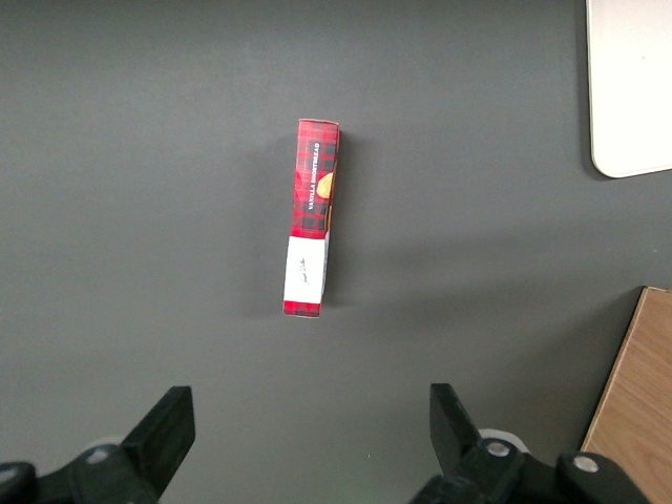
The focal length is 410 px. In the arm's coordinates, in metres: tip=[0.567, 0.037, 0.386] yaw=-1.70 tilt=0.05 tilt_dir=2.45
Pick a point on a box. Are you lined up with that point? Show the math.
Box: pixel (311, 232)
Going straight down, the gripper lands at: (335, 238)
Error right in the image ≈ -0.023 m
Error up in the image ≈ 0.022 m
Image right, in the arm's axes = (cos(yaw), sin(yaw)) = (cos(-1.70), sin(-1.70)) = (-0.129, -0.992)
Image up, in the arm's axes = (-sin(yaw), cos(yaw)) = (0.992, -0.129)
Move = error right · image right + error up · image up = -0.023 · (-0.129, -0.992) + 0.022 · (0.992, -0.129) = (0.025, 0.020) m
Goal = tip + move = (0.567, 0.037) + (0.025, 0.020) = (0.592, 0.057) m
Length of the move = √(0.025² + 0.020²) = 0.032 m
Lined up (within 0.02 m)? 0.032 ≥ 0.02, so no
